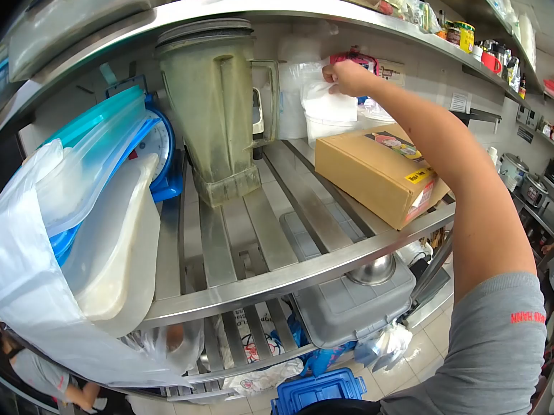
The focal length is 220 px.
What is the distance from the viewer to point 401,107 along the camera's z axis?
0.290 m

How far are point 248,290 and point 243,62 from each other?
291mm

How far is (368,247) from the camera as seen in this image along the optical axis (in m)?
0.279

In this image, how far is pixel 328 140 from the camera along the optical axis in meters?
0.377

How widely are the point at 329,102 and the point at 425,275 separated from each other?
0.596 m

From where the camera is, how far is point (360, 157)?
1.059 ft

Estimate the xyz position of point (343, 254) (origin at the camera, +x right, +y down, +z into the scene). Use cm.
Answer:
(8.6, 6.1, 27.3)

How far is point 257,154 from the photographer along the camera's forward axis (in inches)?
18.97

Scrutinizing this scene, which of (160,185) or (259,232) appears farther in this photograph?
(160,185)

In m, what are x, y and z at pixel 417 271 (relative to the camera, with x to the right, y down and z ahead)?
(0.546, 0.246, 0.710)

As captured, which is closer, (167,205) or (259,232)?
(259,232)

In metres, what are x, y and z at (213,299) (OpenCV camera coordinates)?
(-0.075, 0.105, 0.233)

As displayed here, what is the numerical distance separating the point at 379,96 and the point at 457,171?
0.210m

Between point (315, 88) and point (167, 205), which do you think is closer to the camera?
point (167, 205)

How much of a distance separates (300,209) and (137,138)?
0.276 m

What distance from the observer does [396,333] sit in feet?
2.240

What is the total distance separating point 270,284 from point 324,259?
0.250ft

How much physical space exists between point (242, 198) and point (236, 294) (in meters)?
0.185

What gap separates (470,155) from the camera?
0.183 metres

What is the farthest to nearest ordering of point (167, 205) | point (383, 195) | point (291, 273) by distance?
point (167, 205)
point (383, 195)
point (291, 273)

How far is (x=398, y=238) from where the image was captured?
29.2 cm

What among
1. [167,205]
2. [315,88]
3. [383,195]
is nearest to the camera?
[383,195]

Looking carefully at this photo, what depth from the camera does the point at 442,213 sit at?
0.322 metres
